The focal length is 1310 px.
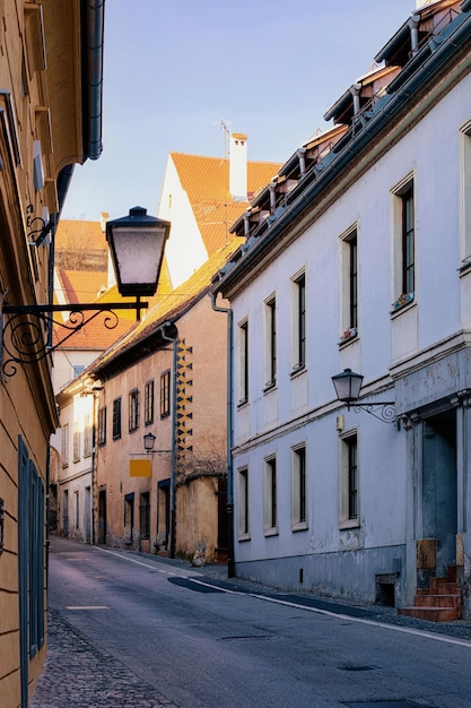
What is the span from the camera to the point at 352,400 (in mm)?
20031

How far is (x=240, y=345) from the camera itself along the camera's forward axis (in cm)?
3120

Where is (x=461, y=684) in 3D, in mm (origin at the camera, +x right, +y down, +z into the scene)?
(1884, 2756, 10969)

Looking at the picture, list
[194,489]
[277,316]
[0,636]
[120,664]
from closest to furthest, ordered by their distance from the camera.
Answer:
[0,636], [120,664], [277,316], [194,489]

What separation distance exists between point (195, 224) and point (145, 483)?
11.6m

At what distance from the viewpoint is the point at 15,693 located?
28.2 ft

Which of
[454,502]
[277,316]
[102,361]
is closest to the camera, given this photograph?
[454,502]

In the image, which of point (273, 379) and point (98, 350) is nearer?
point (273, 379)

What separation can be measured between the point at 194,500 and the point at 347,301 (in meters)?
13.3

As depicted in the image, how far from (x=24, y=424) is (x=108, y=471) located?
3729 centimetres

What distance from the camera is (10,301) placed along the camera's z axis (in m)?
8.10

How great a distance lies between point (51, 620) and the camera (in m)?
18.3

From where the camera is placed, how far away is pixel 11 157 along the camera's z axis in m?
6.67

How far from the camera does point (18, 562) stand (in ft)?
29.8

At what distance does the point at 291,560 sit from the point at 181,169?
30.4 m

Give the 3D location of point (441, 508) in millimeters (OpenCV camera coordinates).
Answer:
(2897, 2173, 18531)

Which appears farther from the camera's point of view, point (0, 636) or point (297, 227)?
point (297, 227)

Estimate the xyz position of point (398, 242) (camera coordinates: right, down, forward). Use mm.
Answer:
(2509, -1716, 20281)

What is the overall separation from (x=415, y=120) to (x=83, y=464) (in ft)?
115

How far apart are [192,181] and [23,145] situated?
42758mm

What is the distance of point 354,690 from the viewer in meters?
11.0

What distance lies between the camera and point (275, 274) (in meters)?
28.1

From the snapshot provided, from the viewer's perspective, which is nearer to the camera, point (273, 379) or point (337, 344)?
point (337, 344)
